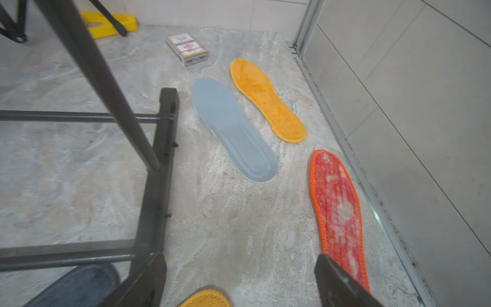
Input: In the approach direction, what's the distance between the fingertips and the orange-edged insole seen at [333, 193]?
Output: Roughly 0.163 m
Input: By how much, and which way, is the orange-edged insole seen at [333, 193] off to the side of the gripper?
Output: 0.150 m to the right
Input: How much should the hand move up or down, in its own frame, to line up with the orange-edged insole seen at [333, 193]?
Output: 0.075 m down
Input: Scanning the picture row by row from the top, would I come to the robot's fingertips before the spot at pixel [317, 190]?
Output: No
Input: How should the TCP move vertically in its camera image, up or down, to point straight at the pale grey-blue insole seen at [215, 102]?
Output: Up
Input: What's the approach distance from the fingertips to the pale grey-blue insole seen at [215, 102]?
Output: Roughly 0.286 m
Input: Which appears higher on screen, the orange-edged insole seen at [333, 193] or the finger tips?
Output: The orange-edged insole seen at [333, 193]
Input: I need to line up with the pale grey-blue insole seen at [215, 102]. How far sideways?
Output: 0.047 m to the left
